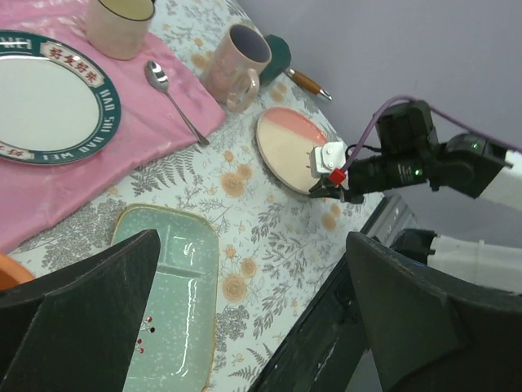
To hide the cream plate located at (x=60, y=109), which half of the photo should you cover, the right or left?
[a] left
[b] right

a

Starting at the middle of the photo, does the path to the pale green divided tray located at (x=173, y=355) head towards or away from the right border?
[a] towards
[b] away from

b

